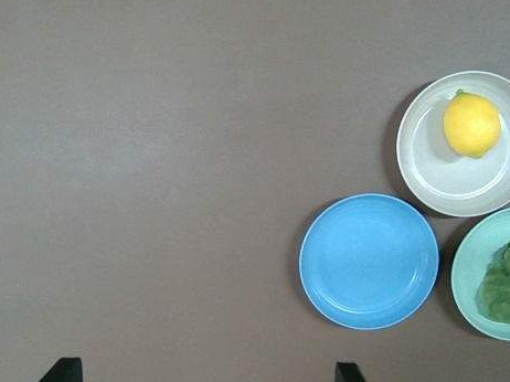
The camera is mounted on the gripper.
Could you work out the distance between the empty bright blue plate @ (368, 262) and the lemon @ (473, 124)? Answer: Straight-line distance, the empty bright blue plate @ (368, 262) to the lemon @ (473, 124): 23.0 cm.
